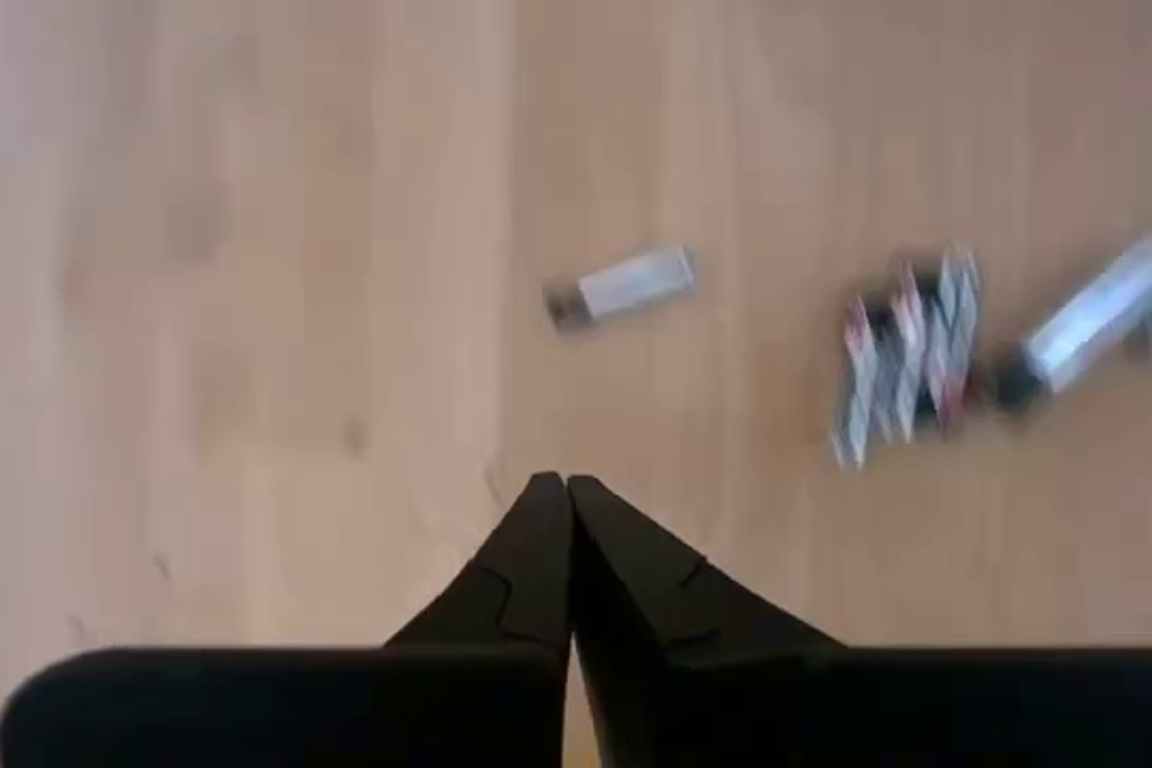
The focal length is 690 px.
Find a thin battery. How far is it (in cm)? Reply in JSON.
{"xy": [658, 276], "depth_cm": 19.9}
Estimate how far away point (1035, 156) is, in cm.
17.1
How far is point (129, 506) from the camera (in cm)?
26.1
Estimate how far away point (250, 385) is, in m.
0.242
